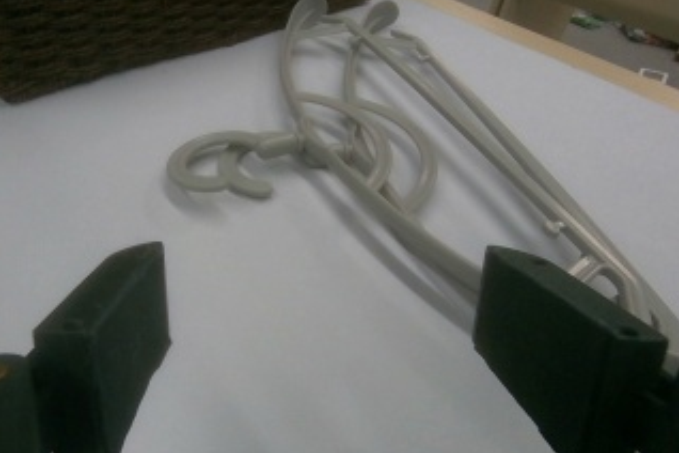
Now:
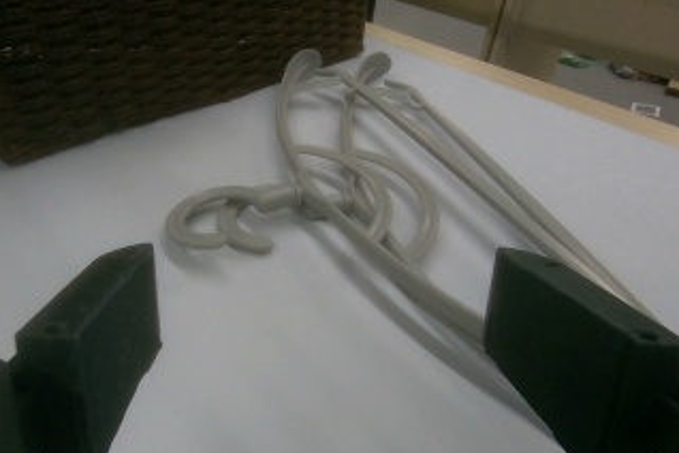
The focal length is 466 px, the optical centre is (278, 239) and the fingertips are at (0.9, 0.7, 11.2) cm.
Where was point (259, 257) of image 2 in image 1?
[259, 202]
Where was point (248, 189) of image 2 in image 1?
[250, 134]
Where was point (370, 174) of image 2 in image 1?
[372, 124]
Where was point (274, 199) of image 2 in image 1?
[275, 146]
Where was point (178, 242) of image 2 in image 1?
[179, 184]
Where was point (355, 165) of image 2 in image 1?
[357, 115]
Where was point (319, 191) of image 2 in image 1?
[320, 139]
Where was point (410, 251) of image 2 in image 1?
[408, 201]
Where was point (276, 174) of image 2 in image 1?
[278, 120]
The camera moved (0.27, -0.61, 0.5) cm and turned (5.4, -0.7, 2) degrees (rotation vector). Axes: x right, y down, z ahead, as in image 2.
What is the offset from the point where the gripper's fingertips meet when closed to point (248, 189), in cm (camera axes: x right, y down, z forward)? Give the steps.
Same point in image 1: (250, 134)
Lens distortion: small
With the camera's turn undone = (250, 134) rotated by (-5.4, 0.7, -2) degrees = (253, 180)
Shift in y = 180 - 189 = -9 px, too small to triangulate
Depth ≈ 30.1 cm
Right of the camera = (x - centre x) × depth / focal length = (248 - 278) × 30.1 / 466 = -1.9 cm
Down from the camera = (y - centre y) × depth / focal length = (189 - 239) × 30.1 / 466 = -3.2 cm
From the fingertips = (right, down, depth) - fingertips = (-1.9, -3.2, 30.1) - (0.9, 0.7, 11.2) = (-2.8, -3.9, 18.9) cm
Would closing now pinch that exact spot? no
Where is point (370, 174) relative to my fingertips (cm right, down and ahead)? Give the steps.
Same point in image 1: (372, 124)
Lens distortion: small
With the camera's turn undone = (372, 124) rotated by (-5.4, 0.7, -2) degrees = (373, 166)
Shift in y = 166 - 174 = -8 px, too small to triangulate
Depth ≈ 30.2 cm
Right of the camera = (x - centre x) × depth / focal length = (370 - 278) × 30.2 / 466 = 6.0 cm
Down from the camera = (y - centre y) × depth / focal length = (174 - 239) × 30.2 / 466 = -4.2 cm
From the fingertips = (right, down, depth) - fingertips = (6.0, -4.2, 30.2) - (0.9, 0.7, 11.2) = (5.1, -4.9, 19.0) cm
Would closing now pinch that exact spot? no
